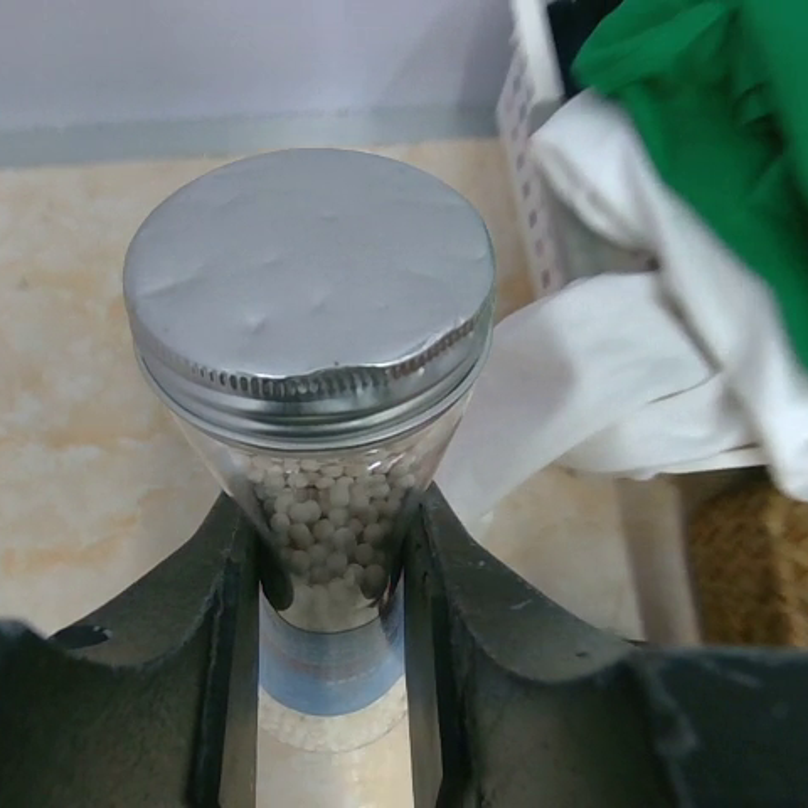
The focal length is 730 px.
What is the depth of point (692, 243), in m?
0.227
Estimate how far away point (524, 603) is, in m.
0.085
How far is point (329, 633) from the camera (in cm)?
13.1
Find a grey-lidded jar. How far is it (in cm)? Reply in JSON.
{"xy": [307, 278], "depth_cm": 9.8}
